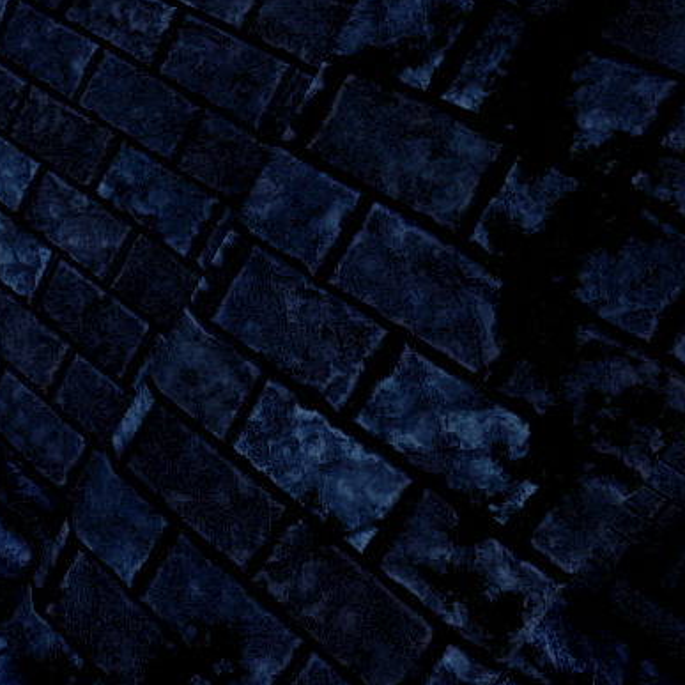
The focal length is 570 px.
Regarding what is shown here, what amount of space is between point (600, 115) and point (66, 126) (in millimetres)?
1349

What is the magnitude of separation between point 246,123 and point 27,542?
121 centimetres

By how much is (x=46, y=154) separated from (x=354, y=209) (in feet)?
3.44

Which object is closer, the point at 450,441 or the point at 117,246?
the point at 450,441

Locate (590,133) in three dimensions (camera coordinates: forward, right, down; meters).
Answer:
(0.90, 0.39, -0.33)

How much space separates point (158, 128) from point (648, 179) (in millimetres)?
1133

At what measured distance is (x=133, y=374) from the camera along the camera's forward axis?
1480mm

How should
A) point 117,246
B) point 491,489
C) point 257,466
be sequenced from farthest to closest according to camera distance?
point 117,246 > point 257,466 > point 491,489

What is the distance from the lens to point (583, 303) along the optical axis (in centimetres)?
93

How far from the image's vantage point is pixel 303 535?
108 cm

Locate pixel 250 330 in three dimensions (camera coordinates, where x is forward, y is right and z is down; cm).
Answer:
(107, -18, -3)

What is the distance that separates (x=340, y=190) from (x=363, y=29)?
296mm

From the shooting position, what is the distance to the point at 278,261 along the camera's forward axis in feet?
3.44

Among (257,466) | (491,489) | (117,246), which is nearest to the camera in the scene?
(491,489)

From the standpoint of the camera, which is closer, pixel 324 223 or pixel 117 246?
pixel 324 223

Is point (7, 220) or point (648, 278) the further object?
point (7, 220)

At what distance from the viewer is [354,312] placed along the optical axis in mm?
1020

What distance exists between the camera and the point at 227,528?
1.11 m

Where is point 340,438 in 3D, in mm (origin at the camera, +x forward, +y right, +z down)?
(1044, -8, 165)

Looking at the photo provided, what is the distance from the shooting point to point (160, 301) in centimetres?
144

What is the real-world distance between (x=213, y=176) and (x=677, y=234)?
3.28 feet

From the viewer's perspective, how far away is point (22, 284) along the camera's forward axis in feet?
5.11

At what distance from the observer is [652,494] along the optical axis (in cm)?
400
